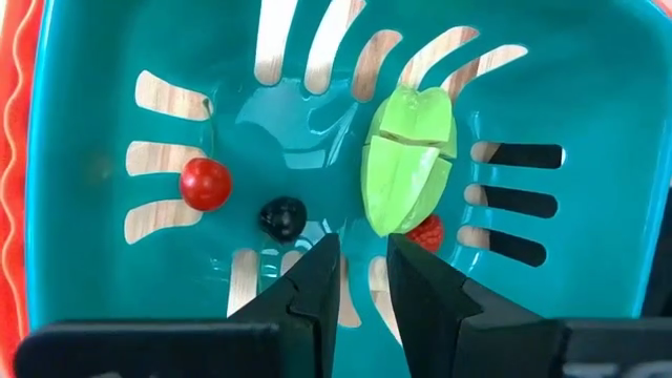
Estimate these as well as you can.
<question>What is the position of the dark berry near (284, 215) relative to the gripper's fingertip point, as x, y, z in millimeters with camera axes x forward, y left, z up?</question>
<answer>(68, 38, 7)</answer>
